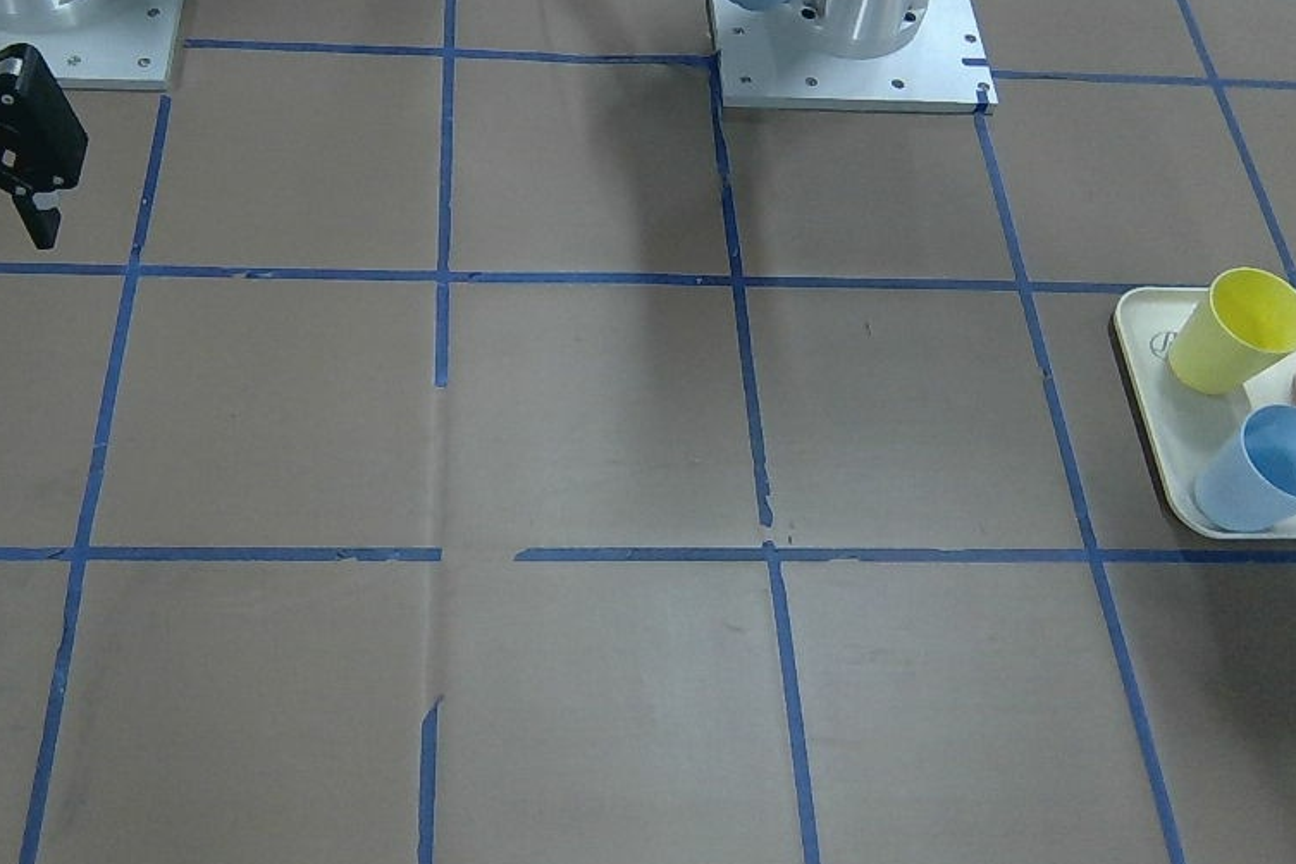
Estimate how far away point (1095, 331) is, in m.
0.97
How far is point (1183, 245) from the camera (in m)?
1.02
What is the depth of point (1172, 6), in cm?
116.2
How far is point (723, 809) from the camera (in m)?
0.78
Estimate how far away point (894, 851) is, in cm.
76.8
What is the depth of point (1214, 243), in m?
1.03
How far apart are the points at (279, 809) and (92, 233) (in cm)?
49.1
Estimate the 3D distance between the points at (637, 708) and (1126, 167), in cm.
65.9
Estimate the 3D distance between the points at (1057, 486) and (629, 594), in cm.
34.0
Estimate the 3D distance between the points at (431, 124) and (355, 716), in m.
0.51
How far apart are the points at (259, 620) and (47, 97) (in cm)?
43.2
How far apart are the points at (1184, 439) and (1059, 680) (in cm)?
23.1
